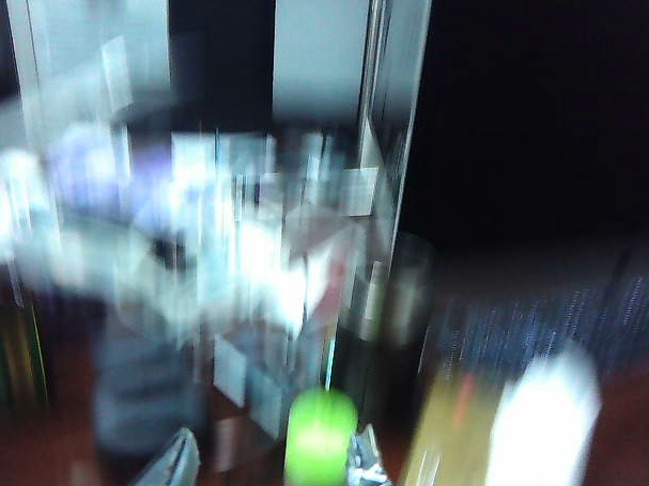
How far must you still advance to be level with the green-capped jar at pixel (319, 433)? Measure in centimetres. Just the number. 19
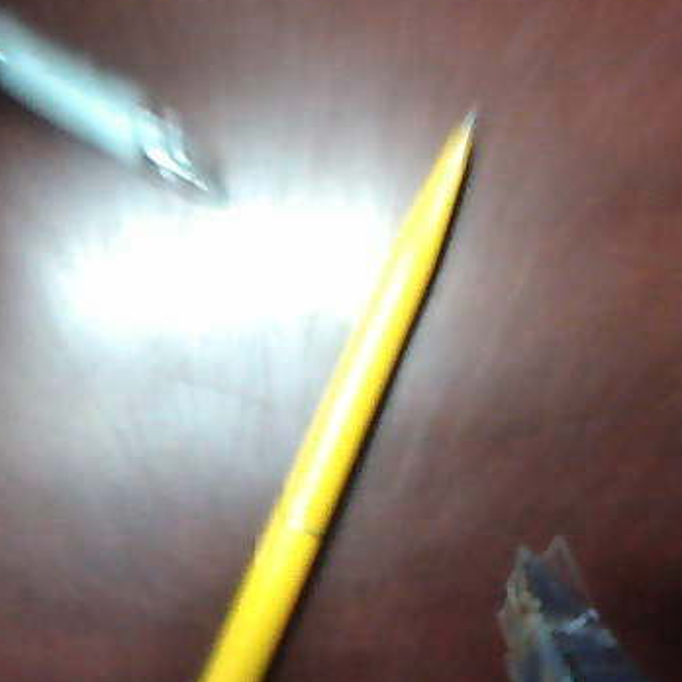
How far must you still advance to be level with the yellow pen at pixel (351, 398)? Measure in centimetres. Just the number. 6
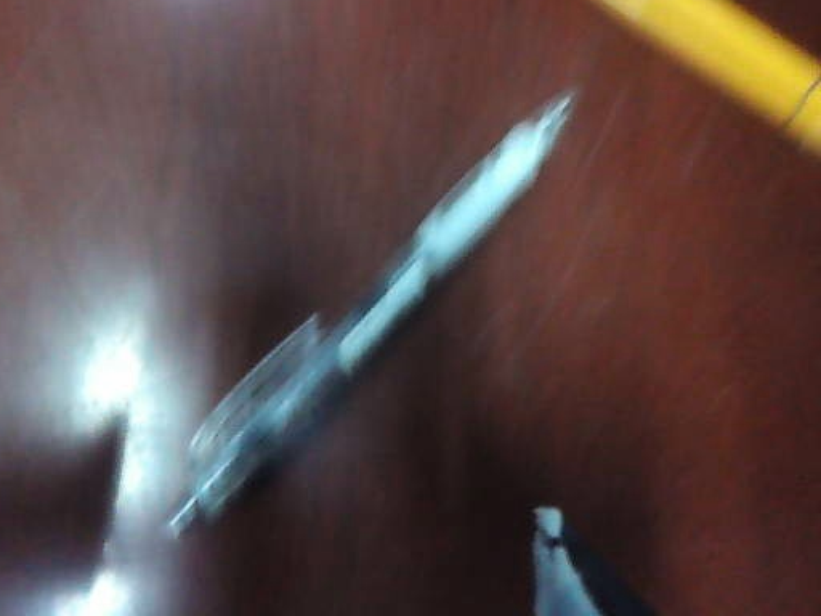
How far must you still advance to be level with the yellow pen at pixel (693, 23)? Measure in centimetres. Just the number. 14
